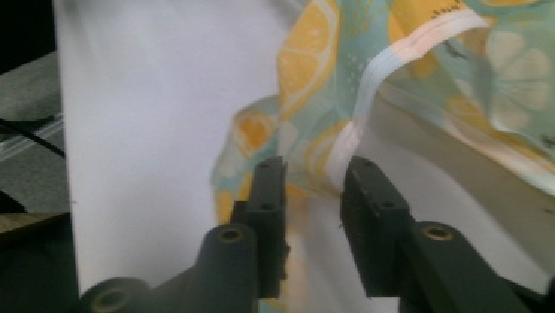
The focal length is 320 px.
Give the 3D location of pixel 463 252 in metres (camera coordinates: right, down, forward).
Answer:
(0.036, 0.019, 0.061)

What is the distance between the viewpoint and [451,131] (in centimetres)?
14.5

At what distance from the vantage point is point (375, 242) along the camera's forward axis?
74 mm

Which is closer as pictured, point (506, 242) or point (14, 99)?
point (506, 242)

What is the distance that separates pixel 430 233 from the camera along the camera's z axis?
0.068 m

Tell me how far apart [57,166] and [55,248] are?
1.120 metres

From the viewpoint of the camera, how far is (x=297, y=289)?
135mm

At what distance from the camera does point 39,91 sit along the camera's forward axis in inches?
60.66

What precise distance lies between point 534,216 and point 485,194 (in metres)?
0.019

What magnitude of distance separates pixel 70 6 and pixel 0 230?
10.59 inches

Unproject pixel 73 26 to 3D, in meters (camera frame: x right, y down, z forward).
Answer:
(-0.181, -0.116, 0.293)

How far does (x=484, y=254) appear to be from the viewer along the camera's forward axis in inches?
4.85

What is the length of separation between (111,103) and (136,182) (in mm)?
75

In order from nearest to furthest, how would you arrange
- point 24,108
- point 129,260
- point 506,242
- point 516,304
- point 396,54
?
point 516,304, point 396,54, point 506,242, point 129,260, point 24,108

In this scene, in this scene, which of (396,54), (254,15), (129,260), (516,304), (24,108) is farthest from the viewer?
(24,108)

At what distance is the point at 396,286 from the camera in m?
0.072

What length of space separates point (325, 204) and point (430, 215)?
45 millimetres

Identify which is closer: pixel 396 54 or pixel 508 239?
pixel 396 54

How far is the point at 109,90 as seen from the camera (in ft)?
0.773

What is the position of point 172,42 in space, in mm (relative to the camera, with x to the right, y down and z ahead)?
(-79, -86, 248)

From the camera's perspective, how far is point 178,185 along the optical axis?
0.585 ft

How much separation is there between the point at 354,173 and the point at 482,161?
84mm

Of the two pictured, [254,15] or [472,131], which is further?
[254,15]
